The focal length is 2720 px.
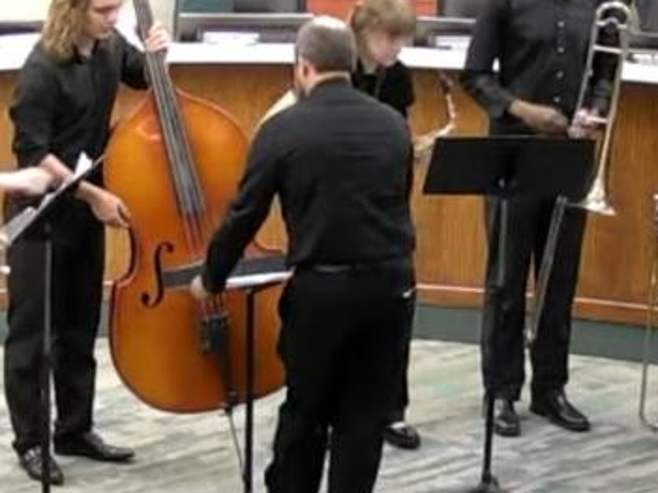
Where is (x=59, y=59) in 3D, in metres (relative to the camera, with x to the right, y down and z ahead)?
(-0.75, -0.52, 7.56)

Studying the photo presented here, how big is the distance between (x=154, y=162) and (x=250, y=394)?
2.26 ft

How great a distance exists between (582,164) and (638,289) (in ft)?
6.64

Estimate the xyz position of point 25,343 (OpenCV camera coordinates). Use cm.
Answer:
(-89, 29, 794)

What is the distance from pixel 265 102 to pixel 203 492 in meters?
2.12

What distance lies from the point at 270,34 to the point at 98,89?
6.97 ft

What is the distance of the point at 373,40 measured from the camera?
7.59 meters

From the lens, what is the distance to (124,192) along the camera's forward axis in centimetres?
738

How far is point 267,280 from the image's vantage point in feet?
23.7

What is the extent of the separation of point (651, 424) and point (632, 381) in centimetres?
51

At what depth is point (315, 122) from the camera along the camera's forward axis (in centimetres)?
676

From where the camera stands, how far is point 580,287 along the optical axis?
9566mm

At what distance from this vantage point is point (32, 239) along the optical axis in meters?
7.30

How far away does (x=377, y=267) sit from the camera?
684 cm

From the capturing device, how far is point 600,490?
812 centimetres

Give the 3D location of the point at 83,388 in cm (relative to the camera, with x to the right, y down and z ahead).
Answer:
(-73, 43, 810)

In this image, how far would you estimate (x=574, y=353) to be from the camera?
9582 millimetres
